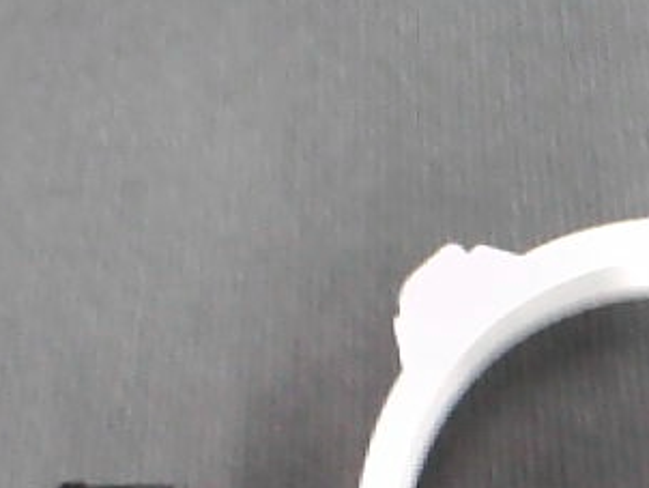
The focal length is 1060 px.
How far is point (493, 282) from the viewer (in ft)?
0.686

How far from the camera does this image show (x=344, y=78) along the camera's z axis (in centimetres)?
25.4

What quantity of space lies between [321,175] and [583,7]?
74 millimetres

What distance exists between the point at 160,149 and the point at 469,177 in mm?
73

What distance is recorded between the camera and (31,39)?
10.81 inches

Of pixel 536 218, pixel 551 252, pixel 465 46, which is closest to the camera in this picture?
pixel 551 252

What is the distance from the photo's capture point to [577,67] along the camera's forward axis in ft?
0.799

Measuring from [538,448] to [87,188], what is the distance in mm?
120

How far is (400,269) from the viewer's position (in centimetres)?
23.0

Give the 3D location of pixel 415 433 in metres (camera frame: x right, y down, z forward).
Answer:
(0.018, 0.036, 0.201)

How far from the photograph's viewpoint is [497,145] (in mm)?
239

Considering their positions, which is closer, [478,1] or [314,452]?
[314,452]

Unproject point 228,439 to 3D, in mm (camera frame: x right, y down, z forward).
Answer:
(-19, 40, 221)

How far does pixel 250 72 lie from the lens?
25.9cm

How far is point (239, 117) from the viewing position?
255mm

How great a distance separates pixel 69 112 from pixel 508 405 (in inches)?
5.00

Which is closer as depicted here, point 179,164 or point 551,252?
point 551,252

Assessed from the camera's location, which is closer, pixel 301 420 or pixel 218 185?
pixel 301 420

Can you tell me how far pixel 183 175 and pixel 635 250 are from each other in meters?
0.105

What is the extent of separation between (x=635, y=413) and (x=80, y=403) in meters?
0.115

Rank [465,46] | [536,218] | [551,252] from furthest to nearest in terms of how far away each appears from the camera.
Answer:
[465,46] > [536,218] > [551,252]

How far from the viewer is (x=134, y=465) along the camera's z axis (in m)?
0.223

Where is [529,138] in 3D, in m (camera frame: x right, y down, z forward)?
(0.047, -0.024, 0.238)
